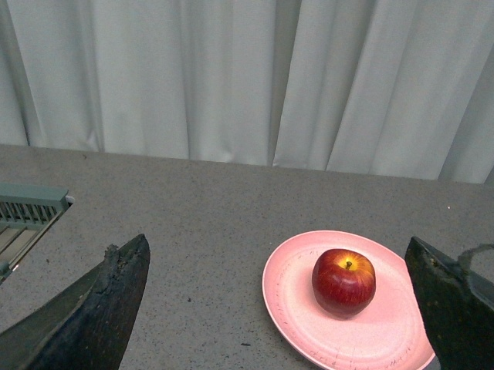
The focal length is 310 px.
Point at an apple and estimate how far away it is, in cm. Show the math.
Pixel: (343, 274)
Edges: (343, 249), (343, 317)
Apparent size = 317 − 249 = 68 px
Real size ≈ 8.2 cm
Distance from the camera = focal length × real size ÷ apparent size = 310 × 8.2 ÷ 68 = 37.4 cm
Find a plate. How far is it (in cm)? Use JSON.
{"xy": [383, 338], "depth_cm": 37.1}
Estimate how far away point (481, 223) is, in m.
0.594
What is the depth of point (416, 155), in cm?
68.7
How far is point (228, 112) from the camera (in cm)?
66.6
